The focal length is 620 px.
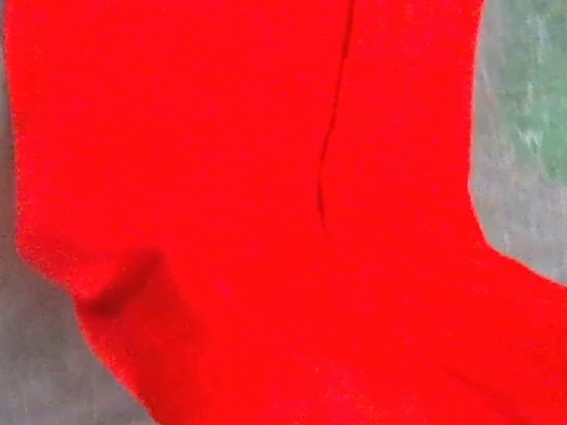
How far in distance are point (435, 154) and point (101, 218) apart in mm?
174

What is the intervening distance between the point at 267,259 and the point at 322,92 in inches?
2.92

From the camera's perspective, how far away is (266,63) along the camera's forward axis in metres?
0.233

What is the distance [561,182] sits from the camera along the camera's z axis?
43.1 cm

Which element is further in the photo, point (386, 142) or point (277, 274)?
point (386, 142)

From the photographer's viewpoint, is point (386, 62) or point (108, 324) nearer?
point (108, 324)

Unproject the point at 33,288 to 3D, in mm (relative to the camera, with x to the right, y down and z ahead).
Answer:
(-74, 22, 176)

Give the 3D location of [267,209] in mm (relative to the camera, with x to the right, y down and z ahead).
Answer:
(-6, -1, 229)

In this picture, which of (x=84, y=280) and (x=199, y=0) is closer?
(x=84, y=280)

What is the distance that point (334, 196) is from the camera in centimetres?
25.4

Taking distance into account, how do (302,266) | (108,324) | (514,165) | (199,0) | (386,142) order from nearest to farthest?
1. (108,324)
2. (199,0)
3. (302,266)
4. (386,142)
5. (514,165)

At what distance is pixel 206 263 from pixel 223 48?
7.6cm

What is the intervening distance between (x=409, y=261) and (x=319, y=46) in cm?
9.6

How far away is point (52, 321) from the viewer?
0.588 feet

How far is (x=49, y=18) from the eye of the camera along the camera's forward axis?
0.181 meters

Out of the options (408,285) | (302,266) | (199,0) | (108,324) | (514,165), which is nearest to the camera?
(108,324)

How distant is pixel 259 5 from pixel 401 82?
8.4cm

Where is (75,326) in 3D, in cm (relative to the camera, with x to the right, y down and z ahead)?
(-6.4, 3.5, 18.4)

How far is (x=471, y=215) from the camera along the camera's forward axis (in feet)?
1.022

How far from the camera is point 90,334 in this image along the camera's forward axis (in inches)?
6.93

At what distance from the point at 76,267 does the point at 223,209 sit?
5.8 cm

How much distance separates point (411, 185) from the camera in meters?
0.287

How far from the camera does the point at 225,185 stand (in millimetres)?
216
